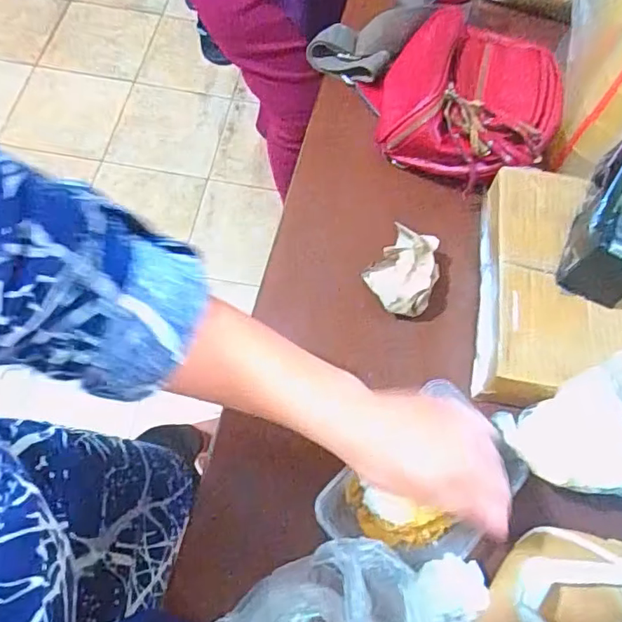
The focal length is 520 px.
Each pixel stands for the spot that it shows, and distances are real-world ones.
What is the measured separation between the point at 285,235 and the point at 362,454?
12.42 inches

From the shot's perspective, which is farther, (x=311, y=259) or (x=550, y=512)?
(x=311, y=259)

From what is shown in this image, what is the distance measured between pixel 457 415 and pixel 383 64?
0.481m

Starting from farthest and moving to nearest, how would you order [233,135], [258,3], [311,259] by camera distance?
[233,135] → [258,3] → [311,259]

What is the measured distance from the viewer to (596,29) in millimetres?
518

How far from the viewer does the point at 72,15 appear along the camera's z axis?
1719 millimetres

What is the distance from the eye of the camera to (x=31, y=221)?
252 millimetres

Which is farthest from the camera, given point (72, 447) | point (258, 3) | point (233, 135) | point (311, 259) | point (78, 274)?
point (233, 135)

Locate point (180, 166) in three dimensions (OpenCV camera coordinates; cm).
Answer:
(-36.8, -41.1, 149.2)

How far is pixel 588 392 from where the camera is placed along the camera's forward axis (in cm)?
42.6

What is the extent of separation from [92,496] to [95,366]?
0.260 meters

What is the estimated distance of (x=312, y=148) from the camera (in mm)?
628

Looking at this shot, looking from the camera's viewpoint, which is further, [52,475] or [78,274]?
[52,475]

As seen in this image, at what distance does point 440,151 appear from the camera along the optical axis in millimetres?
577

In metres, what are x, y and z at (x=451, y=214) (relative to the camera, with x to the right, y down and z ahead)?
(0.164, -0.113, 0.595)

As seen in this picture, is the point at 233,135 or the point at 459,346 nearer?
the point at 459,346

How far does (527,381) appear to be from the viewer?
44.5 cm

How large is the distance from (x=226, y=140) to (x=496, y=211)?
3.921ft

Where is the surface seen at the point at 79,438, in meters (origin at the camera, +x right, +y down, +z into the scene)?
(-0.234, 0.129, 0.547)

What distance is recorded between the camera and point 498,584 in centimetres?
43.6

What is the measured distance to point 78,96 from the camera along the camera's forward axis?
5.178ft

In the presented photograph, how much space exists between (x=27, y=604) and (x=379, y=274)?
378mm

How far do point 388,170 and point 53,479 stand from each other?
0.470 metres
